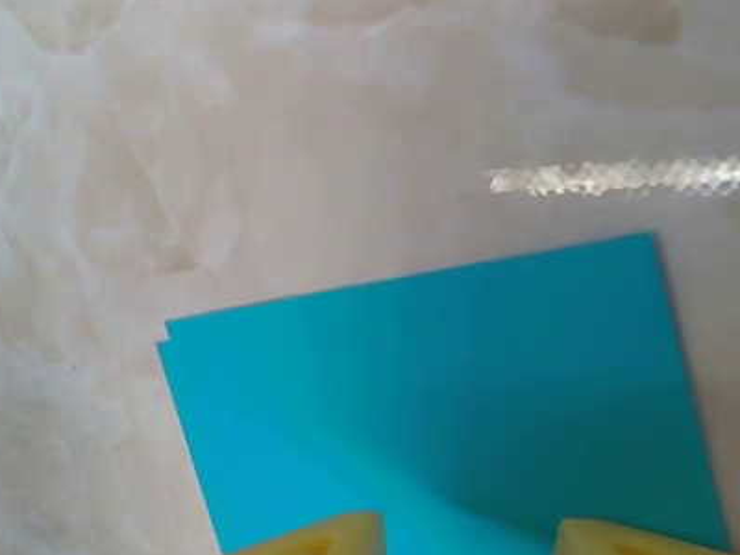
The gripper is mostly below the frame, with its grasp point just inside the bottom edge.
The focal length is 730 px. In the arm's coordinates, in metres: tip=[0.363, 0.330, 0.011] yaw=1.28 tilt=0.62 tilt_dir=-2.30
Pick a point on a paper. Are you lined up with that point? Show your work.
Paper: pixel (457, 394)
Going straight down, the gripper lands at: (499, 528)
Gap right in the image ≈ -0.006 m
Gap up in the image ≈ 0.018 m
Image right, in the arm's axes = (cos(yaw), sin(yaw)) = (cos(1.28), sin(1.28)) = (0.287, 0.958)
Image up, in the arm's axes = (-sin(yaw), cos(yaw)) = (-0.958, 0.287)
Move = gap right * image right + gap up * image up = -0.006 * (0.287, 0.958) + 0.018 * (-0.958, 0.287) = (-0.019, -0.001) m
New position = tip + move = (0.363, 0.330) + (-0.019, -0.001) = (0.344, 0.329) m
Length of the move = sqrt((-0.019)^2 + (-0.001)^2) = 0.019 m
Lined up (within 0.02 m)? 0.019 < 0.02, so yes
